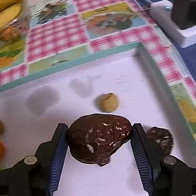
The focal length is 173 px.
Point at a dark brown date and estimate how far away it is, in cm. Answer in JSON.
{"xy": [99, 140], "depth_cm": 10.4}
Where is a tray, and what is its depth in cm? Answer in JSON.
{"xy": [70, 70], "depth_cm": 26.6}
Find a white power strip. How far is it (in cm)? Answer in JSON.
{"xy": [175, 22], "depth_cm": 27.4}
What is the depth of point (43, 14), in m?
0.405
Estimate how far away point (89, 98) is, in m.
0.247
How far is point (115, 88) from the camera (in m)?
0.250
